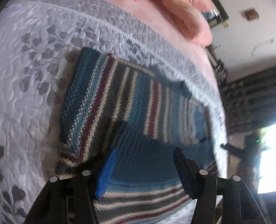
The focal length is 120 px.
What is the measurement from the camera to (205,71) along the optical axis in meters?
0.670

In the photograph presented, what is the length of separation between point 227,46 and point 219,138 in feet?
6.372

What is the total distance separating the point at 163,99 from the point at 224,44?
2180 millimetres

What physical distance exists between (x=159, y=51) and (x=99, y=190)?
0.384 meters

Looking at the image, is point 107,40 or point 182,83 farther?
point 182,83

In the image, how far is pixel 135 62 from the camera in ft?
0.826

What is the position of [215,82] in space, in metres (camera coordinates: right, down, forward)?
(0.643, -0.256, 0.820)

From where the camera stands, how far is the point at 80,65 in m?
0.156

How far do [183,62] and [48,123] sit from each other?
1.600 ft

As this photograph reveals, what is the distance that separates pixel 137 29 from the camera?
0.300 m

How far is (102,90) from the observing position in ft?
0.573

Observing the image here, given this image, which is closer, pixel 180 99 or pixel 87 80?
pixel 87 80

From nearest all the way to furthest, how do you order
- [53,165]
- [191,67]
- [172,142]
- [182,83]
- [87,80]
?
1. [53,165]
2. [87,80]
3. [172,142]
4. [182,83]
5. [191,67]

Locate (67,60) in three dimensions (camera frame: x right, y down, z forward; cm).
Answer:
(-11.5, -8.5, 15.6)

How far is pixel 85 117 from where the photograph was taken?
145 mm

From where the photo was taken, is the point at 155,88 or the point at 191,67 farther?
the point at 191,67

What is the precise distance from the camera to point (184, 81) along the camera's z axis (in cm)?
39.7

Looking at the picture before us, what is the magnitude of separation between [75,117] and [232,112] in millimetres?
2707

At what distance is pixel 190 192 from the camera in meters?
0.062

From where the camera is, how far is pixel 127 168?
16.8 cm

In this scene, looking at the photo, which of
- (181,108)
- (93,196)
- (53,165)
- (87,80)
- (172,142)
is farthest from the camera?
(181,108)

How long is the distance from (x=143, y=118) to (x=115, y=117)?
0.057 m

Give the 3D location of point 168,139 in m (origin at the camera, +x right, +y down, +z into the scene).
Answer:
(0.066, 0.058, 0.246)
